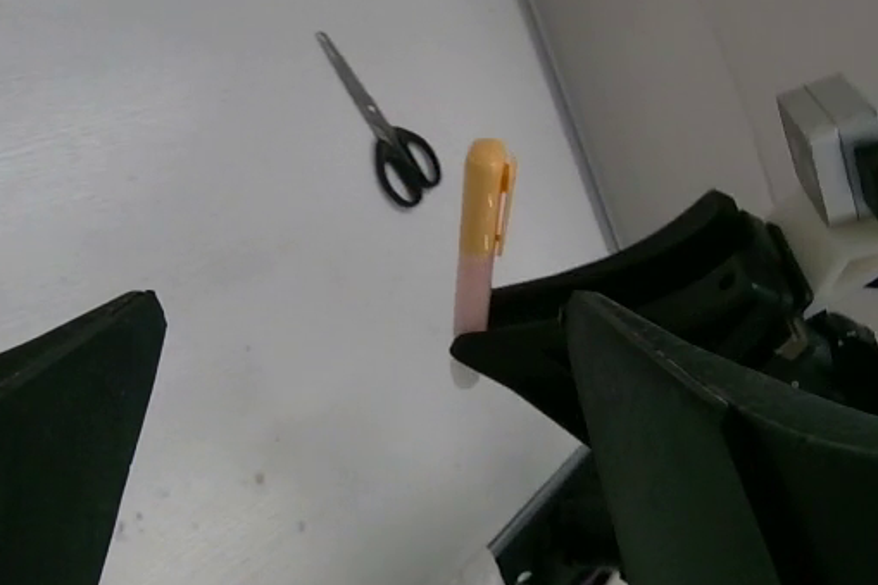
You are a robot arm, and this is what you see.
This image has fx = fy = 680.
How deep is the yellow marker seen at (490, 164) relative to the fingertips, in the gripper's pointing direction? The approach depth from the fingertips to the yellow marker is about 8.9 cm.
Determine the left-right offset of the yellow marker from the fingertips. Lining my fingers up with the yellow marker takes a sideways move of 4.2 cm to the right.
